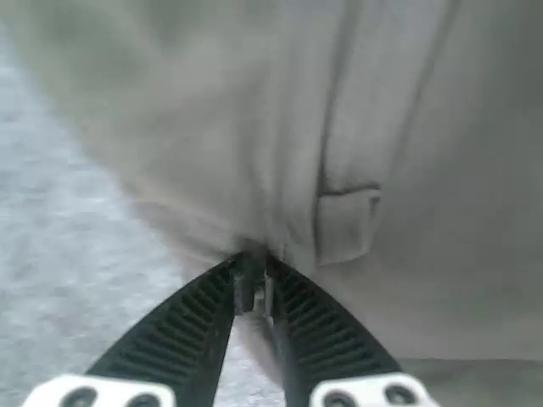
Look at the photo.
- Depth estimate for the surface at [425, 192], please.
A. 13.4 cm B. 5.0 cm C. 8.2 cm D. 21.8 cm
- A
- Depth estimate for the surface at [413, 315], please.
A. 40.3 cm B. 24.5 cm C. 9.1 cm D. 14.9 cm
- D
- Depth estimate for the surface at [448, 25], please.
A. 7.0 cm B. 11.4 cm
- B
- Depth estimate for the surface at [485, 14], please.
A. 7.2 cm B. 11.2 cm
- B
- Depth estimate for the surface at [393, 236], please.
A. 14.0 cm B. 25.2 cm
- A
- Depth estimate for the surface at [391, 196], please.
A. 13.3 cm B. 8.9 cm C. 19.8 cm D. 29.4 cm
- A
